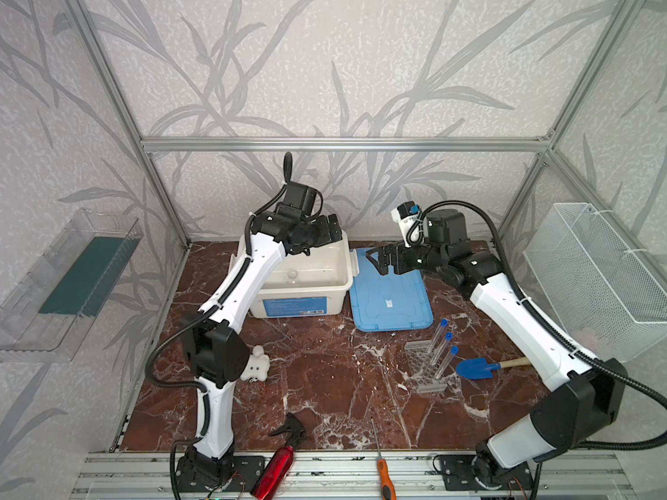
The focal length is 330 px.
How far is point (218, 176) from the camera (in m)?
1.07
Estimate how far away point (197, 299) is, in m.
1.07
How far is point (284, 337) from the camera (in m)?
0.98
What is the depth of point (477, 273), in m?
0.55
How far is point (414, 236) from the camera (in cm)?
69.8
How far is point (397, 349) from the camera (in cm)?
95.9
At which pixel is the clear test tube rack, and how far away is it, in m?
(421, 371), 0.912 m
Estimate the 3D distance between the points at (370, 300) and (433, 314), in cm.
19.7
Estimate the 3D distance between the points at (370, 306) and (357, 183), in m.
0.41
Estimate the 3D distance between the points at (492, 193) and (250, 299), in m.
0.96
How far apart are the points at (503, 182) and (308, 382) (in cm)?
90.1
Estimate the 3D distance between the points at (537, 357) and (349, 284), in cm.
49.4
